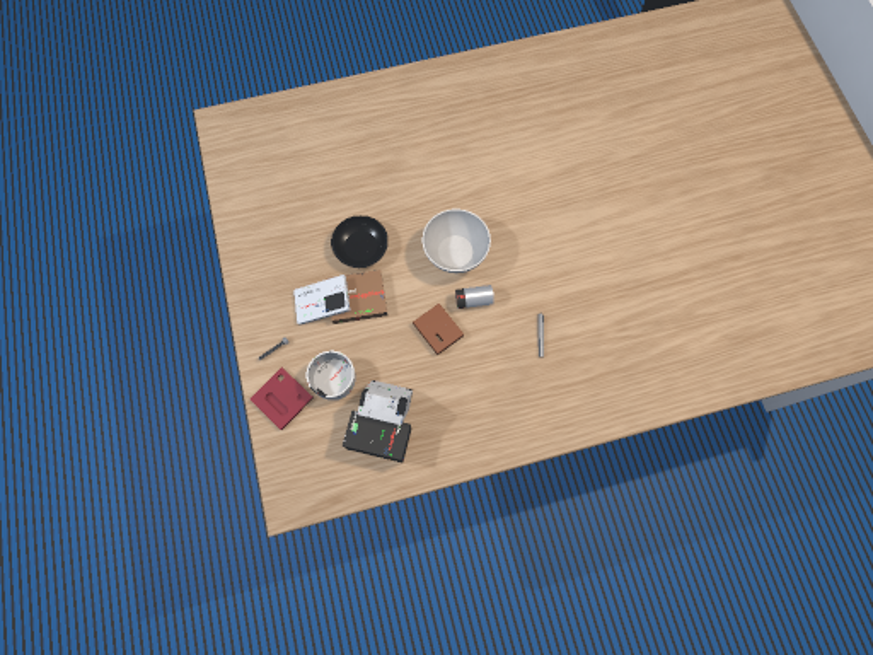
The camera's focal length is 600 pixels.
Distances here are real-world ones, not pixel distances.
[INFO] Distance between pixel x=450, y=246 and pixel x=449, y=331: 6.3 inches
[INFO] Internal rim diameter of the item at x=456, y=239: 4.3 inches
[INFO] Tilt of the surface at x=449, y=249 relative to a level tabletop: 1 deg
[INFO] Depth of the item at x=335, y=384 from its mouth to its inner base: 1.4 inches
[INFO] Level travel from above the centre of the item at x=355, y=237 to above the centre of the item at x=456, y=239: 6.5 inches
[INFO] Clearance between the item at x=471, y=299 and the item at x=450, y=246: 1.0 inches
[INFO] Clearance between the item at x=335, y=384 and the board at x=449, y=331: 4.8 inches
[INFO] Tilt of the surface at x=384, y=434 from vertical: 90 deg
